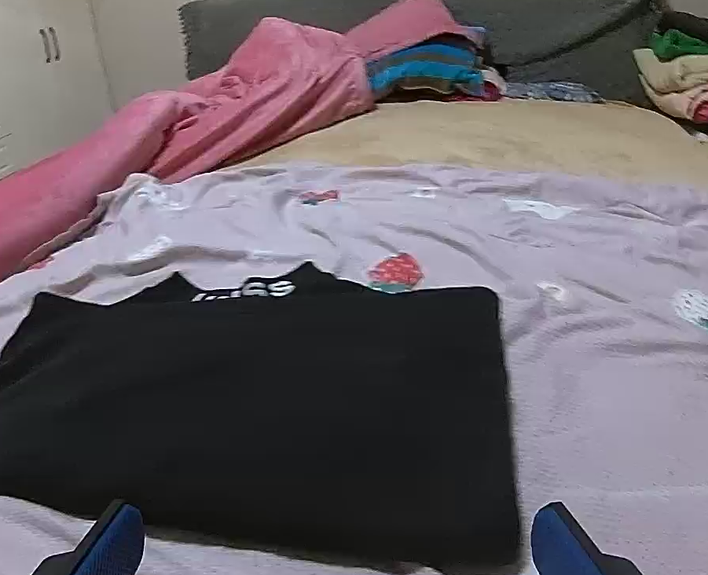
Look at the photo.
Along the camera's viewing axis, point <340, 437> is 0.247 meters out.
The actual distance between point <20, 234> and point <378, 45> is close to 1.428 meters.
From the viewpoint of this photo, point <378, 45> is 1.643 meters away.
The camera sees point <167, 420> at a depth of 0.272 meters.
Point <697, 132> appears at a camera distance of 1.234 meters.
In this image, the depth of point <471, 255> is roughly 0.460 meters.
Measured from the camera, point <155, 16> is 2.312 meters away.
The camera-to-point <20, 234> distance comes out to 0.641 meters.
